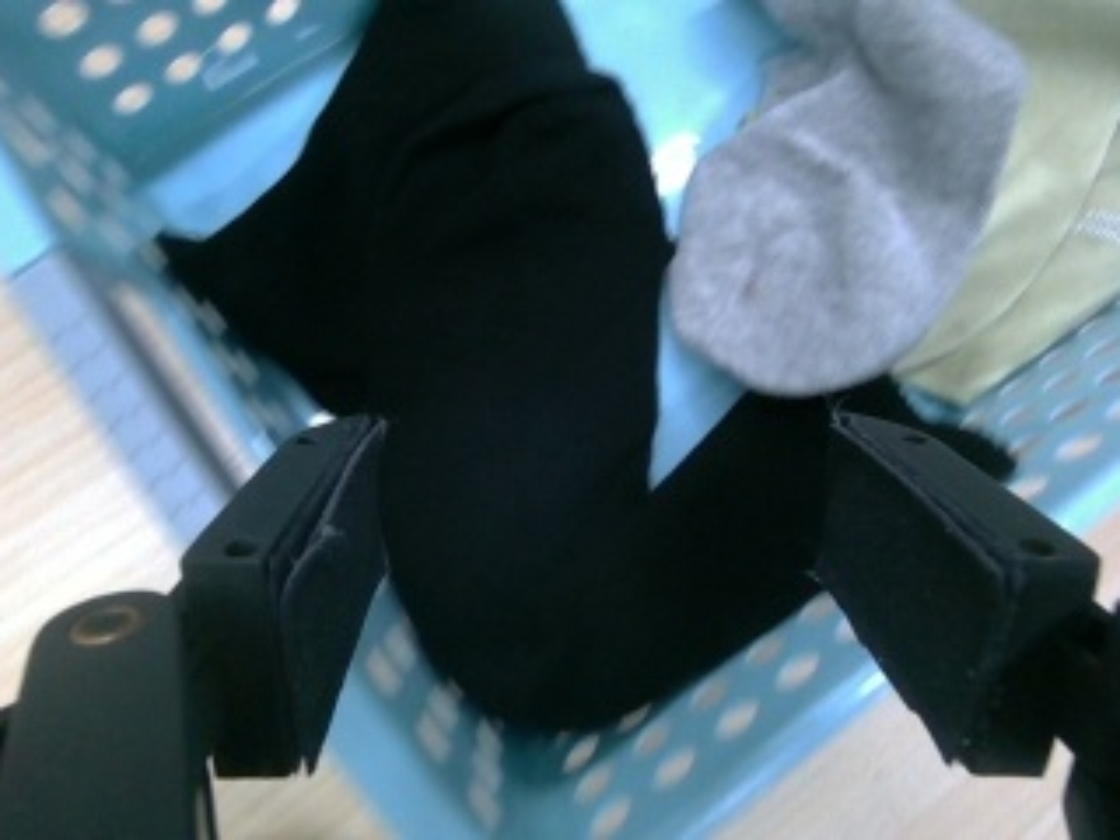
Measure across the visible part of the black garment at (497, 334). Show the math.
True span ≈ 17.6 cm
Endpoints: (336, 91), (715, 663)
Span in pixels = √((715 - 336)² + (663 - 91)²) = 686 px
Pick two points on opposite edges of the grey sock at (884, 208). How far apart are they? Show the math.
True span ≈ 7.0 cm
Endpoints: (725, 142), (971, 244)
Span in pixels = √((971 - 725)² + (244 - 142)²) = 266 px
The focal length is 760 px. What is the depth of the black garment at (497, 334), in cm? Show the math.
Depth = focal length × true span / span in pixels = 760 × 17.6 / 686 = 19.5 cm
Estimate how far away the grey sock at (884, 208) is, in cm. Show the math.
Depth = focal length × true span / span in pixels = 760 × 7.0 / 266 = 20.0 cm
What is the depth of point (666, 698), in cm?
16.9
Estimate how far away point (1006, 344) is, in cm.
21.1
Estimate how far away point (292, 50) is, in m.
0.208
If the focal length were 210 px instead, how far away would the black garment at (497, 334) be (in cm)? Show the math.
Depth = focal length × true span / span in pixels = 210 × 17.6 / 686 = 5.4 cm
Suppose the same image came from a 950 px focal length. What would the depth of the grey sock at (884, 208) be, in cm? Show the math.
Depth = focal length × true span / span in pixels = 950 × 7.0 / 266 = 25.0 cm
